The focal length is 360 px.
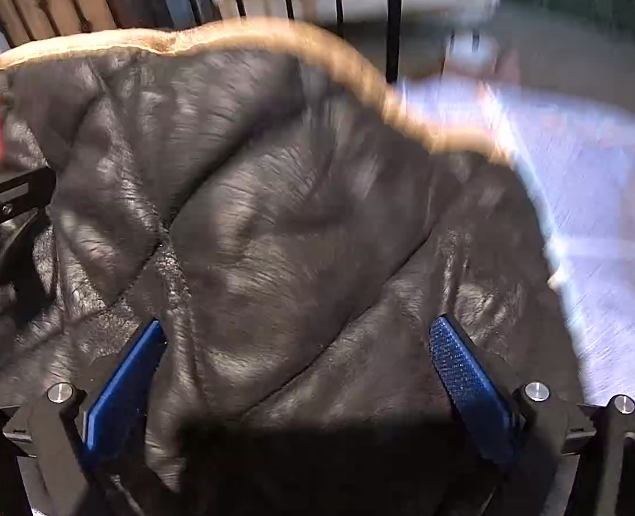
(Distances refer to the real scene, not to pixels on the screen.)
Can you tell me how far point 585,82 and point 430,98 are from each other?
4.554 ft

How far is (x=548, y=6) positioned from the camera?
4.437 ft

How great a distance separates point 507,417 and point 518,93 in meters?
0.349

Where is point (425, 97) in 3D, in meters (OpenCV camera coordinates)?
(0.108, -0.154, 0.309)

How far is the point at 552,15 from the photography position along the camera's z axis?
134.0 cm

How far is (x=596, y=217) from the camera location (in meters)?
0.223

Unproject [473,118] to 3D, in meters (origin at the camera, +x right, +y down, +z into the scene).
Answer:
(0.145, -0.123, 0.283)

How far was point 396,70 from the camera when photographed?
768 millimetres

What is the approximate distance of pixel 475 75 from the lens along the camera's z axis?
0.796m

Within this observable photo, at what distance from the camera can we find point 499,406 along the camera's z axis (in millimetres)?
69

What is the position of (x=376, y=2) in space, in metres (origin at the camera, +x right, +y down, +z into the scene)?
(0.211, -0.833, 0.939)

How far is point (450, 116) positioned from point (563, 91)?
1219mm

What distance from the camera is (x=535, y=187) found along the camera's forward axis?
0.239 m

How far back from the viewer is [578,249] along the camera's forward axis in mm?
212

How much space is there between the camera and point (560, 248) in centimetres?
21.4

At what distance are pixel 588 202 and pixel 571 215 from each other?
0.030 m
